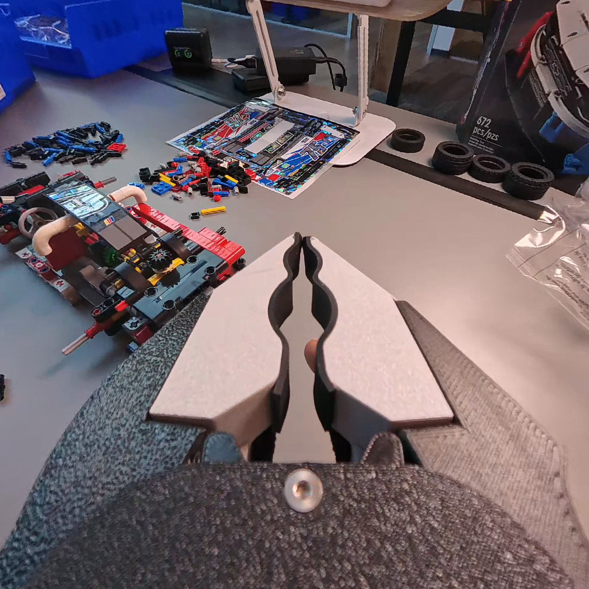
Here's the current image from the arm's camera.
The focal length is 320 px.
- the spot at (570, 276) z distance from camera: 19.3 cm
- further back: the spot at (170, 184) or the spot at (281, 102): The spot at (281, 102)
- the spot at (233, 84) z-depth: 54.1 cm
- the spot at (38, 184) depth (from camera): 29.3 cm
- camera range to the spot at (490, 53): 33.6 cm
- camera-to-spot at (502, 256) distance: 27.5 cm
